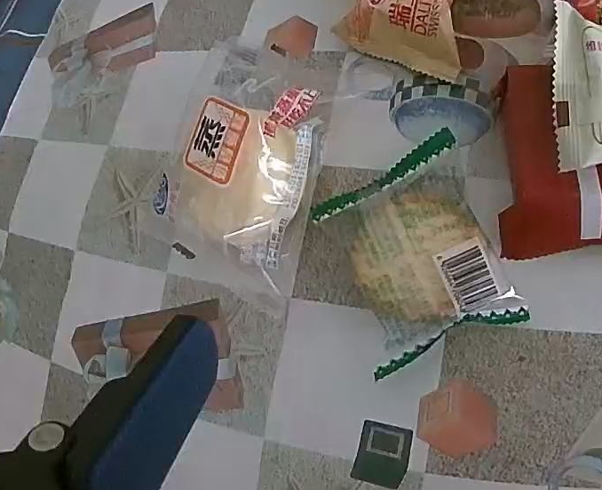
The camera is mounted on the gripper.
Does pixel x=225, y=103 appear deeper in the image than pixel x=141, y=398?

Yes.

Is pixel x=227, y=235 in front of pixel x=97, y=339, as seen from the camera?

Yes.

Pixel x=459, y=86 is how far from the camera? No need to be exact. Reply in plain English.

About 9 inches.

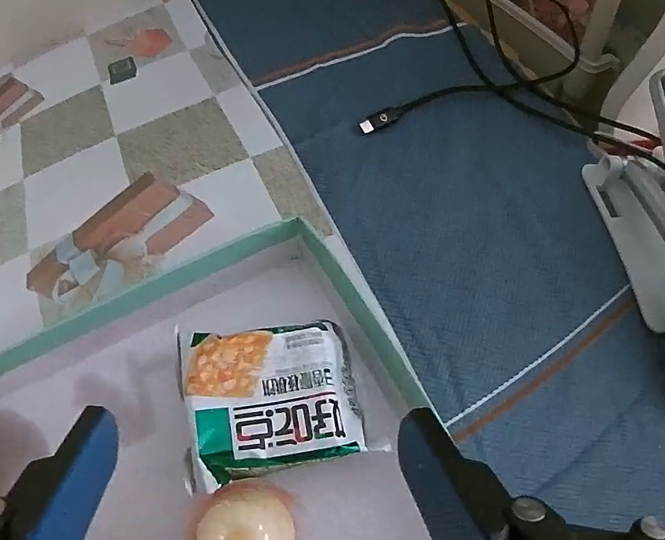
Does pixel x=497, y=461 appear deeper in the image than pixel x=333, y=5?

No.

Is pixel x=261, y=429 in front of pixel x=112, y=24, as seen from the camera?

Yes.

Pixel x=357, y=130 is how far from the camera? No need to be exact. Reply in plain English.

About 10 inches.

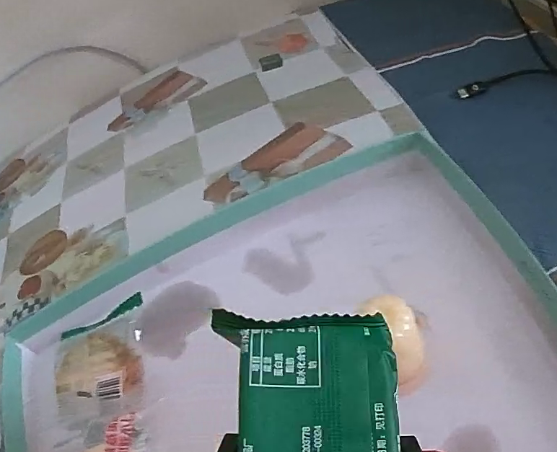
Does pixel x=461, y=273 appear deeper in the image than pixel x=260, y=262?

No.

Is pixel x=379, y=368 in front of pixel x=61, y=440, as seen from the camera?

Yes.

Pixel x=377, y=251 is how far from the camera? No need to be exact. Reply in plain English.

About 9 inches.

